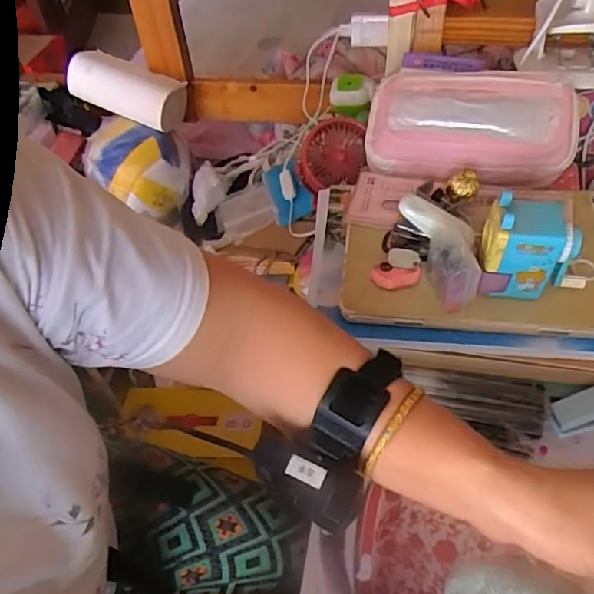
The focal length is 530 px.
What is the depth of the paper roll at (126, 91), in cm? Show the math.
Edges: (67, 66), (185, 112)
Real size ≈ 22.7 cm
Apparent size = √((185 − 67)² + (112 − 66)²) = 127 px
Distance = focal length × real size / apparent size = 530 × 22.7 / 127 = 94.7 cm
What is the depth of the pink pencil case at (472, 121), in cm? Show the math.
Edges: (368, 117), (578, 136)
Real size ≈ 22.5 cm
Apparent size = √((578 − 368)² + (136 − 117)²) = 211 px
Distance = focal length × real size / apparent size = 530 × 22.5 / 211 = 56.5 cm
